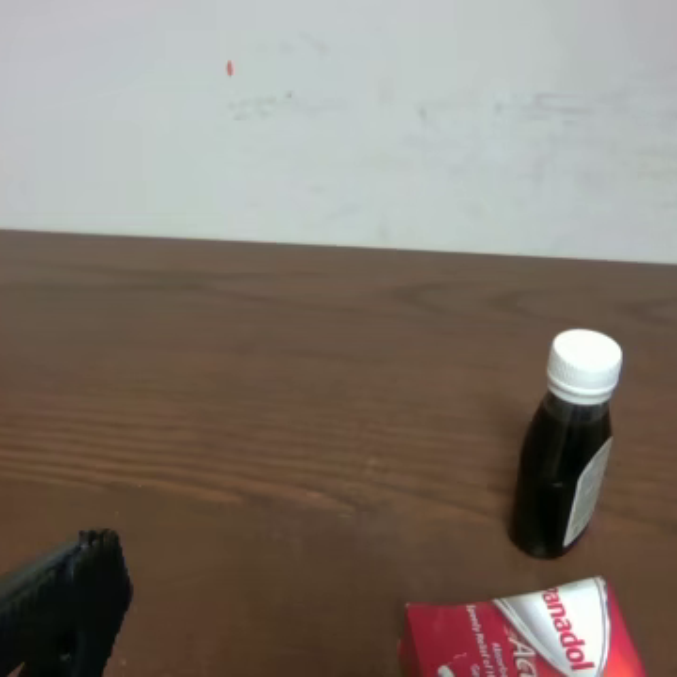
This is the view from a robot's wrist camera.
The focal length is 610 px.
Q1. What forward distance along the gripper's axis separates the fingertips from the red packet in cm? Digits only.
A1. 8.6

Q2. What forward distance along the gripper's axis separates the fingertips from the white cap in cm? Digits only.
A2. 15.7

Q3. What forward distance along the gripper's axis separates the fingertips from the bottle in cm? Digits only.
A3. 15.0

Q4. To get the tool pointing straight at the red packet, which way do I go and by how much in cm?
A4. right: 5.4, down: 12.8

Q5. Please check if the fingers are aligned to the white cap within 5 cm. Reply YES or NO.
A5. NO

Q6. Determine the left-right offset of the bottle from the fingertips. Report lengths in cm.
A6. right: 7.3

